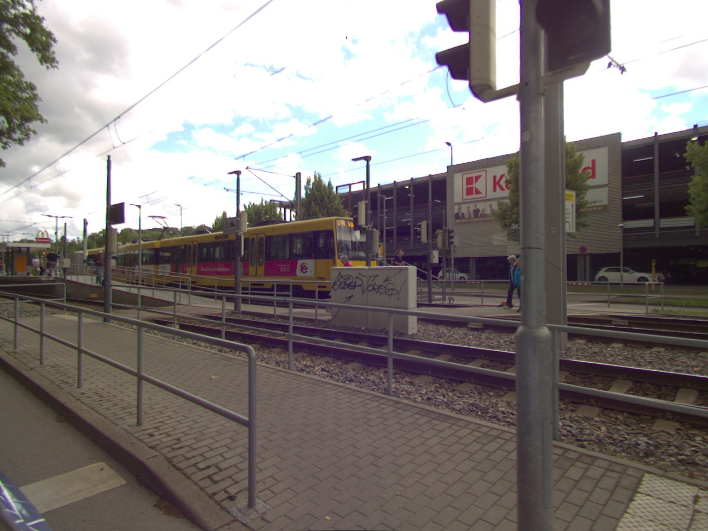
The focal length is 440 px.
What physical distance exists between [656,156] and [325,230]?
28.3 metres

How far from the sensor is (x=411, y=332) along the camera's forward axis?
9140mm

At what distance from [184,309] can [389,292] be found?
28.5 ft

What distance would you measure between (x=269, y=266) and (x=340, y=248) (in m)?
3.78

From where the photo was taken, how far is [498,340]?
870cm

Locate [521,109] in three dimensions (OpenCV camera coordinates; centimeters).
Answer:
(79, -71, 209)

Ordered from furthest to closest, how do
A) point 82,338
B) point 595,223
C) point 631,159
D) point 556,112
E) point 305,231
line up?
point 631,159, point 595,223, point 305,231, point 82,338, point 556,112

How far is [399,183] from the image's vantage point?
49.2 metres

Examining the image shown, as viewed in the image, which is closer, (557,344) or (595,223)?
(557,344)

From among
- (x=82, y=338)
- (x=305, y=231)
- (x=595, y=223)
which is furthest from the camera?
(x=595, y=223)

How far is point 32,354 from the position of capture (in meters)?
7.05

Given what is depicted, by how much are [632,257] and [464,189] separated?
2004cm

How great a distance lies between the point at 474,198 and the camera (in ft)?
140

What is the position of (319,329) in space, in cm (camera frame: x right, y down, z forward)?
(-82, 146, 1033)

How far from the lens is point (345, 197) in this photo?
5522 centimetres

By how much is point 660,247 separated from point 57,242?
142ft

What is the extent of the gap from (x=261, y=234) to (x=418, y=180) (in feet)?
96.7

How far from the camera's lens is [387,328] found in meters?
9.48

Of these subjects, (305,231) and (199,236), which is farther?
(199,236)

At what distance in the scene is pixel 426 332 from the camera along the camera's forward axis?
31.7ft

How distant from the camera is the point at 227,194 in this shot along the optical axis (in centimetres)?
2413

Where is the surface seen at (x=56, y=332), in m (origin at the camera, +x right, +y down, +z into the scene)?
(-6.38, 1.39, 9.39)

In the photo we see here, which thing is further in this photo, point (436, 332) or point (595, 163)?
point (595, 163)
